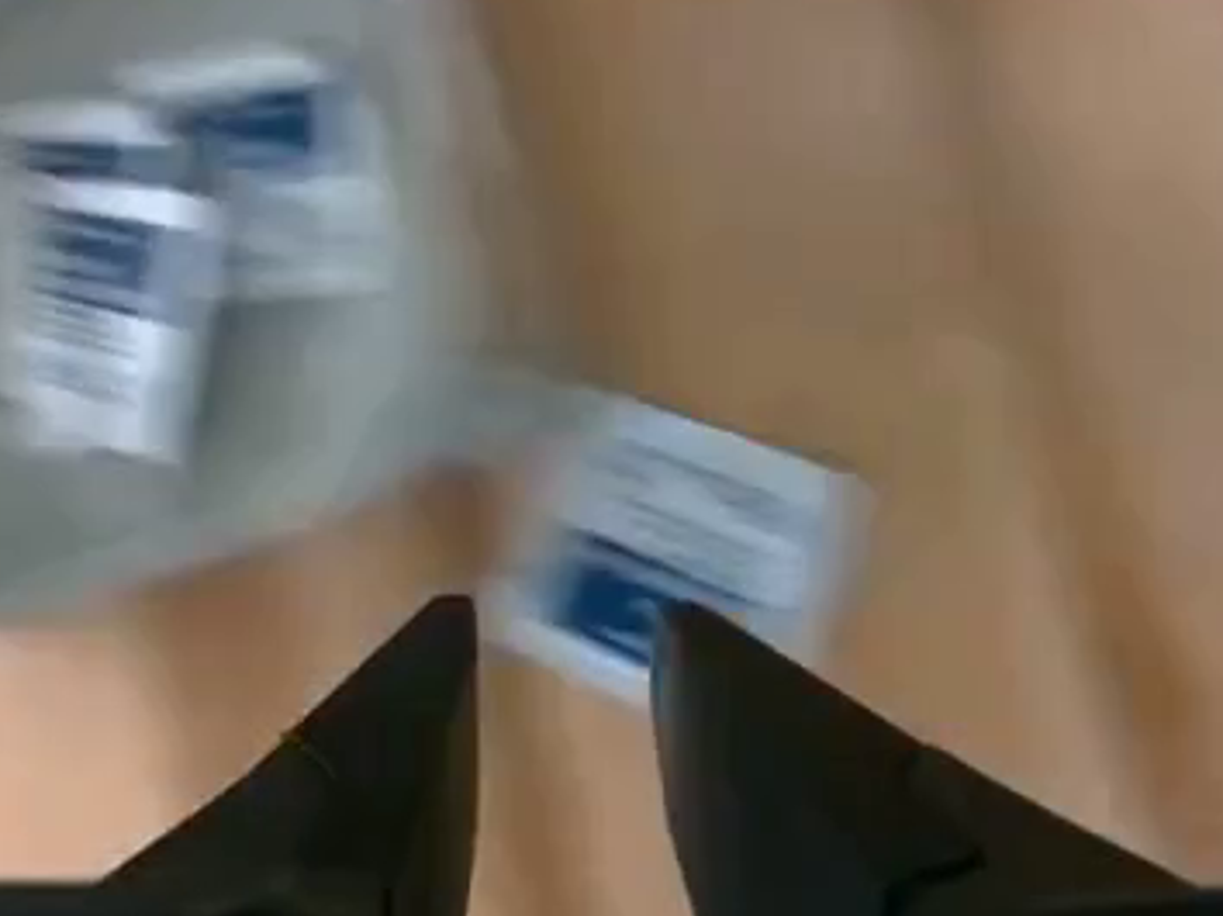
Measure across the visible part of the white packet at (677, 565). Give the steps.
Physical size ≈ 5.6 cm
Edges: (526, 512), (826, 617)
Size in pixels = √((826 − 526)² + (617 − 512)²) = 318 px
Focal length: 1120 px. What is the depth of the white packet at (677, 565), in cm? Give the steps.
Distance from the camera = focal length × physical size / size in pixels = 1120 × 5.6 / 318 = 19.7 cm
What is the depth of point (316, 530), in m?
0.225
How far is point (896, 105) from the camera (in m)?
0.184
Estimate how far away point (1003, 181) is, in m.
0.177
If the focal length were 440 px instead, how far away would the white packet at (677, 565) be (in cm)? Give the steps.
Distance from the camera = focal length × physical size / size in pixels = 440 × 5.6 / 318 = 7.7 cm
